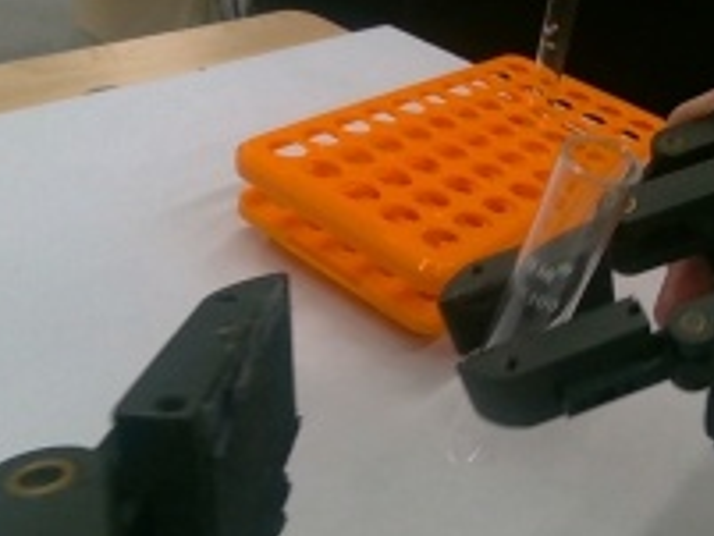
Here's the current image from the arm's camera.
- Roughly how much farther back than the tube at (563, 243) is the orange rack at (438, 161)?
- 22.0 centimetres
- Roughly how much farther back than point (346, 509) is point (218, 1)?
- 167.1 centimetres
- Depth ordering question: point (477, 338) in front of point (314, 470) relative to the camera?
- Yes
